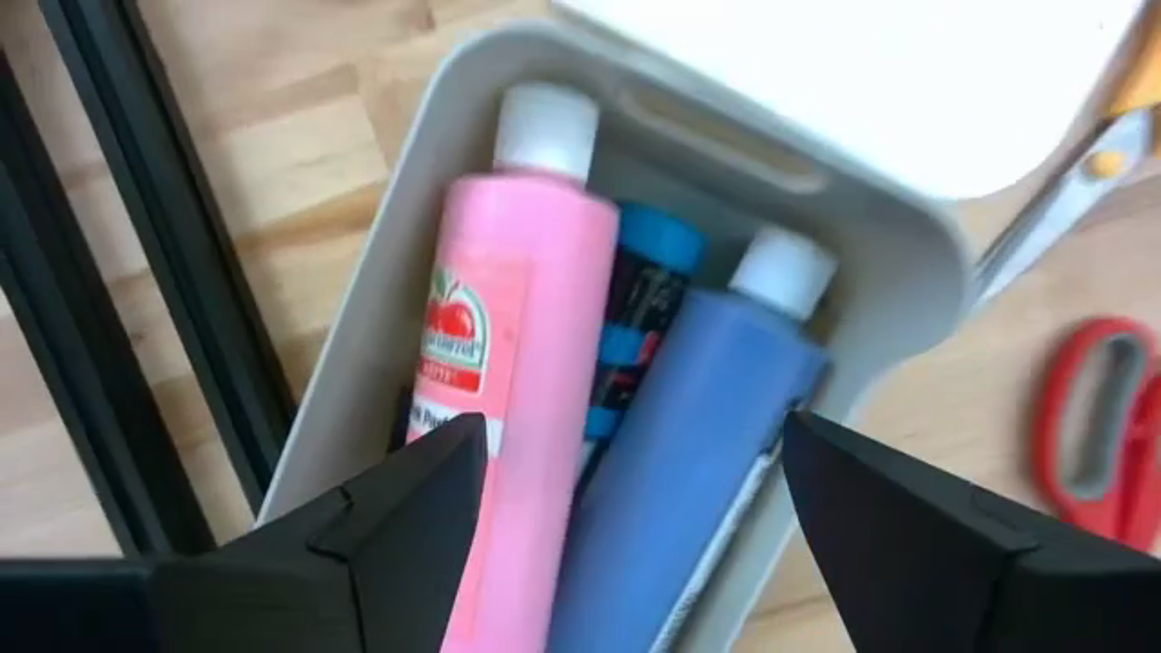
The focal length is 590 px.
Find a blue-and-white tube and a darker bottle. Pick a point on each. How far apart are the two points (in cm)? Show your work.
Blue-and-white tube: at (699, 454), depth ≈ 17.2 cm
Darker bottle: at (639, 300), depth ≈ 18.1 cm
Gap in the image plane ≈ 4.9 cm
Depth gap = 18.1 − 17.2 = 0.9 cm
Straight-line distance = √(gap in the image plane² + depth gap²) = √(4.9² + 0.9²) = 5.0 cm
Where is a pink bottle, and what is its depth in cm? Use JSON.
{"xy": [508, 347], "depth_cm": 14.6}
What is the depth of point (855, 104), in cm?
13.4
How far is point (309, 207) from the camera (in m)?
0.220
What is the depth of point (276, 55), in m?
0.212
